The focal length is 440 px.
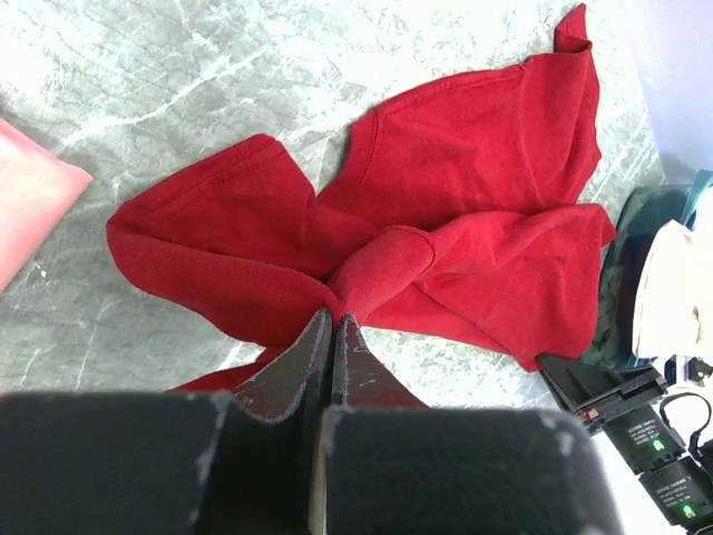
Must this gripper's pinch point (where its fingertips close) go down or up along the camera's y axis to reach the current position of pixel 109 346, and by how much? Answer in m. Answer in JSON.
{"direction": "down", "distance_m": 0.022}

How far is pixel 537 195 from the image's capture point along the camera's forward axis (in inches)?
17.02

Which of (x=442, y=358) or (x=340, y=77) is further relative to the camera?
(x=442, y=358)

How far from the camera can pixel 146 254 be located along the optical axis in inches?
7.88

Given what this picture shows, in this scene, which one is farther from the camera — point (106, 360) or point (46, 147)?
point (106, 360)

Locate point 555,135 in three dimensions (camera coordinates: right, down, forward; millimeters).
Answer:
(196, -132, 424)

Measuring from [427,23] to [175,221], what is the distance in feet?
0.71

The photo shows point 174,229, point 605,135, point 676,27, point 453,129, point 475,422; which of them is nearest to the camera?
point 475,422

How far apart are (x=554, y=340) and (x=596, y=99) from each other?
276 mm

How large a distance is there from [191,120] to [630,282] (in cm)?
58.9

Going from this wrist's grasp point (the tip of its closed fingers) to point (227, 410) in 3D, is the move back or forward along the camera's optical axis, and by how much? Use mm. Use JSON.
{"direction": "back", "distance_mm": 111}

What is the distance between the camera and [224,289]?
0.19m

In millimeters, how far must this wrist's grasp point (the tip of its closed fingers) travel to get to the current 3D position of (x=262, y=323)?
55

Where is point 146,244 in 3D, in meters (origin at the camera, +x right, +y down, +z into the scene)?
(-0.097, -0.012, 0.202)

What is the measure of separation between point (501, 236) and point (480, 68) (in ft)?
0.47

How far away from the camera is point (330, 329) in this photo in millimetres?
129

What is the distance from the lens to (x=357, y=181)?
0.29 metres

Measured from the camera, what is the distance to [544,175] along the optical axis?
437mm

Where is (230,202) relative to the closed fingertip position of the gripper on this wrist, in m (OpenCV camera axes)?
(-0.063, -0.055, 0.090)

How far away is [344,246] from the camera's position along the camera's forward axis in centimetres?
29.1

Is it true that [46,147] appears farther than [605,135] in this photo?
No

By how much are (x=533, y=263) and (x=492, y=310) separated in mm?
77

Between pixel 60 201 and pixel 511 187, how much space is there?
360 mm

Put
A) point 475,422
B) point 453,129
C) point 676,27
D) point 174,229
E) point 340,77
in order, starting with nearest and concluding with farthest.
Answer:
1. point 475,422
2. point 174,229
3. point 340,77
4. point 453,129
5. point 676,27

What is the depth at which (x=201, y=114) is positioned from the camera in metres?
0.22

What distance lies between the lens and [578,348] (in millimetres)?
535

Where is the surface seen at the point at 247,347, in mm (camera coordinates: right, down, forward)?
(-69, 50, 281)
